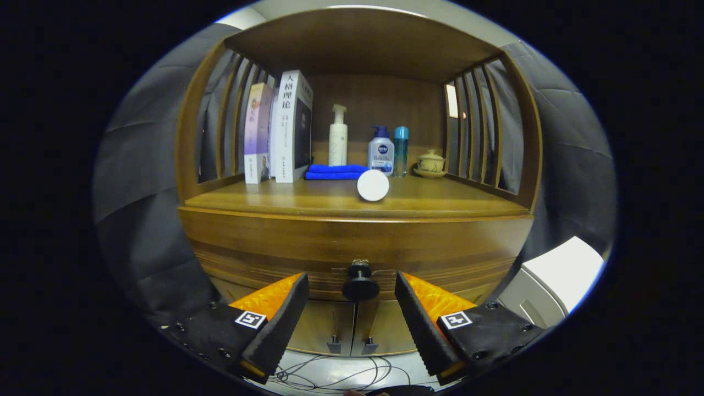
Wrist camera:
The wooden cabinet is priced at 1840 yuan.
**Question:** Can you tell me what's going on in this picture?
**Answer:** A fisheye view shows a two-jawed gripper in front of a wooden cabinet whose shelf holds books, bottles, a blue cloth and a small lidded cup.

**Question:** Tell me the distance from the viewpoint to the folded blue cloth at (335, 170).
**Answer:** about 35.2 centimetres

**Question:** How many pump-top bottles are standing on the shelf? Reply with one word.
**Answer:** Two

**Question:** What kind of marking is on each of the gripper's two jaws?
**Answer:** A black-and-white square marker

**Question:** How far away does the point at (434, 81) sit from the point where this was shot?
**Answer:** about 39.3 centimetres

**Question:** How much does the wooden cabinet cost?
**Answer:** 1840 yuan

